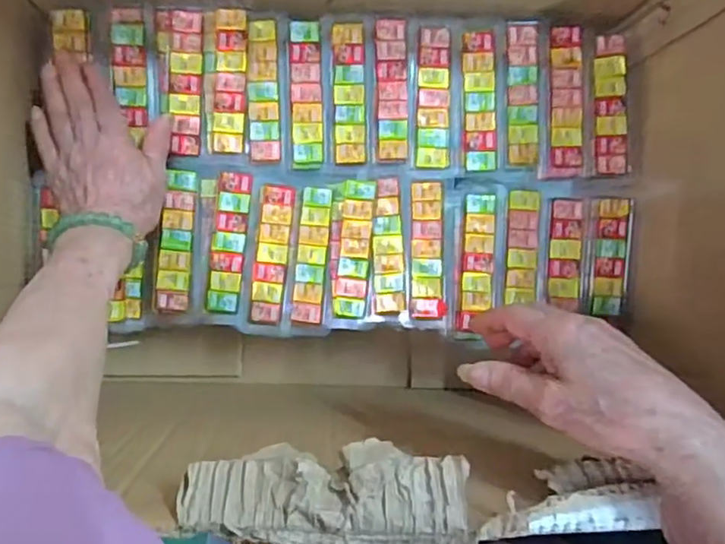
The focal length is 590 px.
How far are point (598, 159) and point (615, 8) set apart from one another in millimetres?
124

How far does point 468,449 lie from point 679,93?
0.32 metres

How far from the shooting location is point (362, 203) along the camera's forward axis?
515 millimetres

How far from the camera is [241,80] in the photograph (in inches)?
19.61

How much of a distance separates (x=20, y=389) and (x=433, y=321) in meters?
0.34

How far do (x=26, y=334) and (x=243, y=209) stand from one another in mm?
240

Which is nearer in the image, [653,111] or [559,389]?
[559,389]

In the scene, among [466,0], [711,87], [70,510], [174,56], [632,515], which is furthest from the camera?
[466,0]

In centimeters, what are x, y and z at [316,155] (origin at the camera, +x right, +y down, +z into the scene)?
(-4.2, -10.4, 52.2)

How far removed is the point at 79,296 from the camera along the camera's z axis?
34.3 centimetres

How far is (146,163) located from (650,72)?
1.389 ft

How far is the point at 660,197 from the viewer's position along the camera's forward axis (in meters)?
0.49

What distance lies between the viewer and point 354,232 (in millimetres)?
512

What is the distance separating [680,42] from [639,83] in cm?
5.6

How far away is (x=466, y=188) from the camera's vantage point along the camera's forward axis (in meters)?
0.52

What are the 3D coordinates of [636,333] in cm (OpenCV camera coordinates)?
(23.3, 5.2, 50.9)

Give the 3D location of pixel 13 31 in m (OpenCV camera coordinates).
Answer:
(-0.275, -0.189, 0.452)

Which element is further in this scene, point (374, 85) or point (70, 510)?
point (374, 85)

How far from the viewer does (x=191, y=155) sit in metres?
0.50

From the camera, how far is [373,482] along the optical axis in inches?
11.86

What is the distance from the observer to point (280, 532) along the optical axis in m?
0.29

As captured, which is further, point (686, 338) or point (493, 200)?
point (493, 200)

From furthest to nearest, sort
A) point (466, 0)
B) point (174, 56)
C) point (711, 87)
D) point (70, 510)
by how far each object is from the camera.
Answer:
1. point (466, 0)
2. point (174, 56)
3. point (711, 87)
4. point (70, 510)
